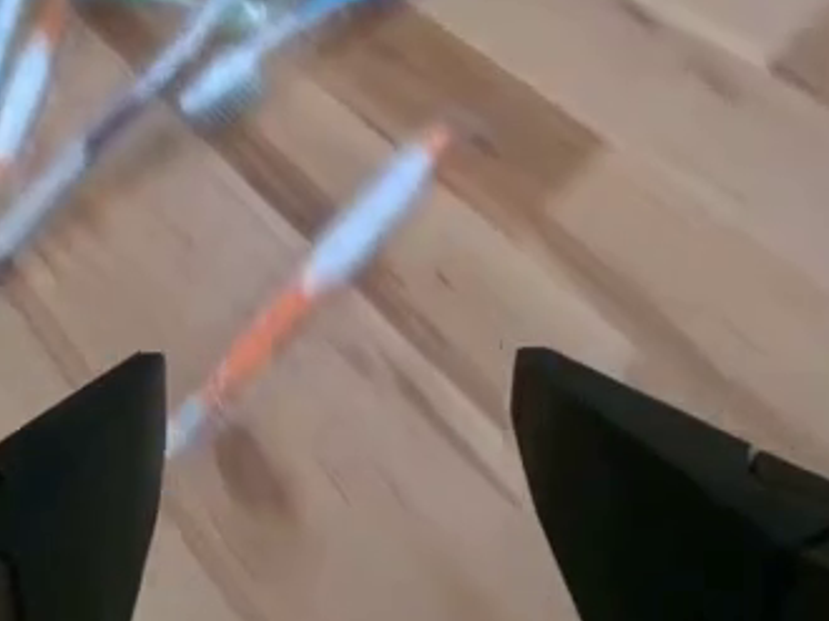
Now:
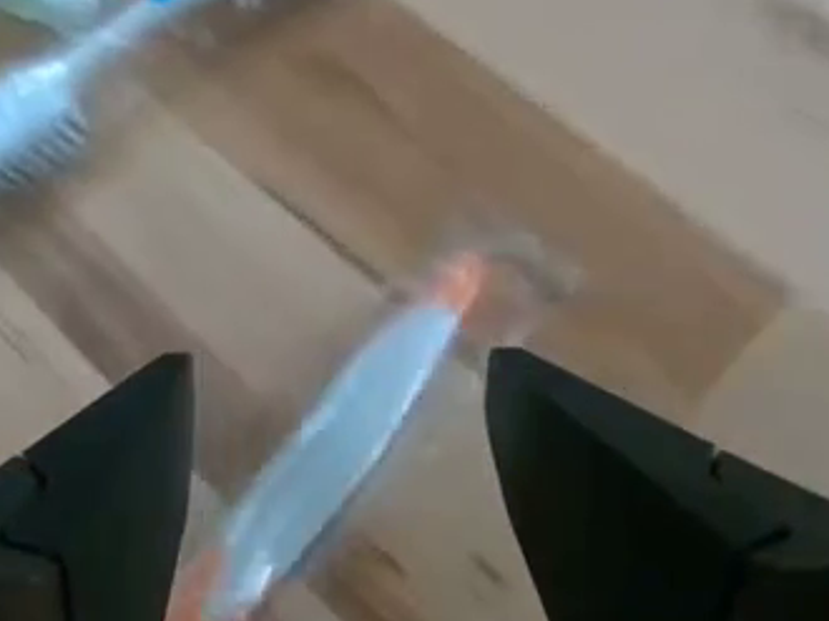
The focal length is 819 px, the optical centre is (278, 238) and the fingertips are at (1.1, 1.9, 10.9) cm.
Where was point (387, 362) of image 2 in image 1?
[393, 179]
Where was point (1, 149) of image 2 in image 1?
[220, 95]
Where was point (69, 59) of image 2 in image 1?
[253, 48]
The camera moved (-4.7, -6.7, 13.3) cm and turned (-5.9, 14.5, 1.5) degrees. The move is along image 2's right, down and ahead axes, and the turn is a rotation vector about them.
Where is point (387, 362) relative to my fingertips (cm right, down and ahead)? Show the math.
Match in image 1: (393, 179)
Lens distortion: small
Corrected for the turn = (393, 179) rotated by (5.9, -14.5, -1.5) degrees = (182, 93)
Parallax in y = 93 − 362 = -269 px
Pixels from centre = 93 − 238 = -145 px
Depth = (focal length × move down − pixels from centre × move ahead) ÷ parallax = (819 × (-6.7) − (-145) × 13.3) ÷ (-269) = (-5487.3 − (-1928.5)) ÷ (-269) = -3558.8 ÷ (-269) = 13.2 cm
Right of the camera = (x − centre x) × depth ÷ focal length = (387 − 278) × 13.2 ÷ 819 = 1.8 cm
Down from the camera = (y − centre y) × depth ÷ focal length = (362 − 238) × 13.2 ÷ 819 = 2.0 cm
From the fingertips = (right, down, depth) − fingertips = (1.8, 2.0, 13.2) − (1.1, 1.9, 10.9) = (0.7, 0.1, 2.3) cm
If I closed now, would that point be between the fingertips? no
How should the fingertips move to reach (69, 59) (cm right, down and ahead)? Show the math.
Match in image 1: (253, 48)
Lens distortion: small
Corrected for the turn = (253, 48) rotated by (5.9, -14.5, -1.5) degrees = (28, -50)
Parallax in y = -50 − 59 = -109 px
Pixels from centre = -50 − 238 = -288 px
Depth = (focal length × move down − pixels from centre × move ahead) ÷ parallax = (819 × (-6.7) − (-288) × 13.3) ÷ (-109) = (-5487.3 − (-3830.4)) ÷ (-109) = -1656.9 ÷ (-109) = 15.2 cm
Right of the camera = (x − centre x) × depth ÷ focal length = (69 − 278) × 15.2 ÷ 819 = -3.9 cm
Down from the camera = (y − centre y) × depth ÷ focal length = (59 − 238) × 15.2 ÷ 819 = -3.3 cm
From the fingertips = (right, down, depth) − fingertips = (-3.9, -3.3, 15.2) − (1.1, 1.9, 10.9) = (-5.0, -5.2, 4.3) cm
If I closed now, would that point be between the fingertips? no
